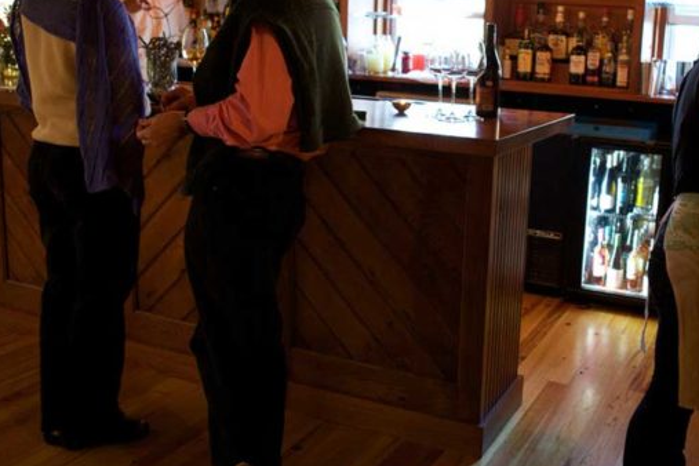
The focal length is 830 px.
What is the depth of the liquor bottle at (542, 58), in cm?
452.0
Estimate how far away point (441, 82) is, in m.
2.752
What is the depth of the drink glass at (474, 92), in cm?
273.4
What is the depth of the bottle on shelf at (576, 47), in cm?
448.8
